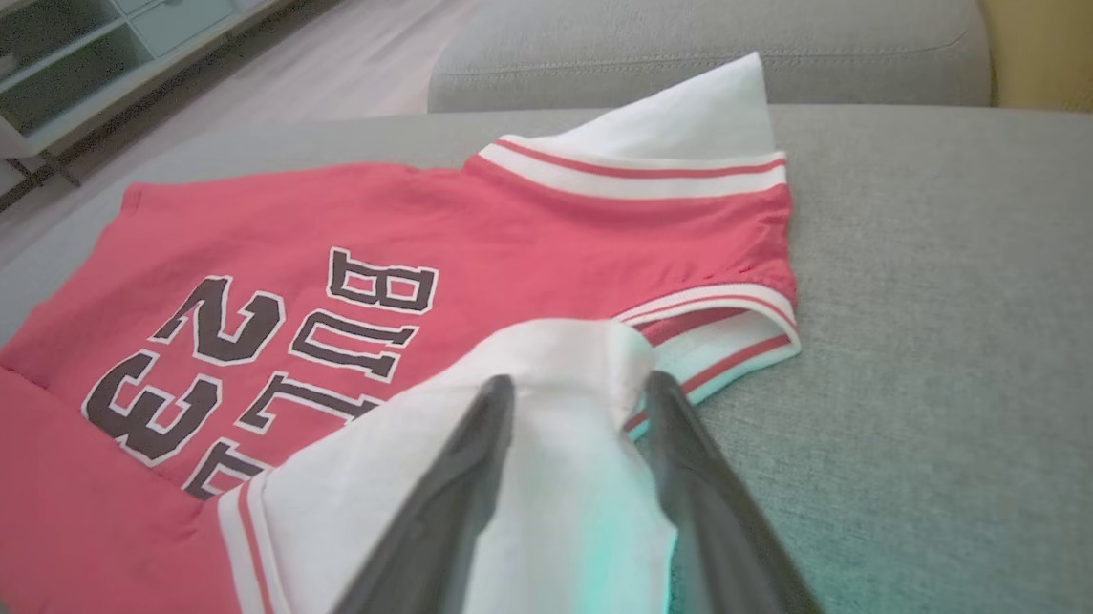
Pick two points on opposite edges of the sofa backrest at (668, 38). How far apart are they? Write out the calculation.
True size ≈ 51.1 cm
Opposite edges: (452, 41), (987, 35)
Apparent size = √((987 - 452)² + (41 - 35)²) = 535 px
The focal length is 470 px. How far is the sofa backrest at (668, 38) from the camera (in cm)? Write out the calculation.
Distance from the camera = focal length · true size / apparent size = 470 · 51.1 / 535 = 44.9 cm
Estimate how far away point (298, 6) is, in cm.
240.2
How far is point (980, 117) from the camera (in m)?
0.228
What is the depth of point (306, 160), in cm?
33.6
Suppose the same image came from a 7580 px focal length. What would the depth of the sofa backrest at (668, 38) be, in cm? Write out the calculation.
Distance from the camera = focal length · true size / apparent size = 7580 · 51.1 / 535 = 724.0 cm
